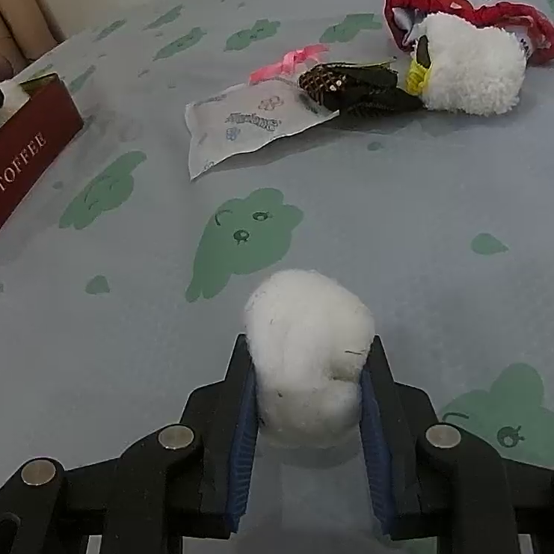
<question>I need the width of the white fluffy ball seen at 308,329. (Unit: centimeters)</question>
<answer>2.6 cm</answer>
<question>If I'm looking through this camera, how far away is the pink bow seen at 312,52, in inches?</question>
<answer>11.4 in</answer>
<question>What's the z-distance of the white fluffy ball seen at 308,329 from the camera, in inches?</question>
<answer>4.1 in</answer>
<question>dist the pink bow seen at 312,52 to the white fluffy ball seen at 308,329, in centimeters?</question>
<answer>23.4 cm</answer>
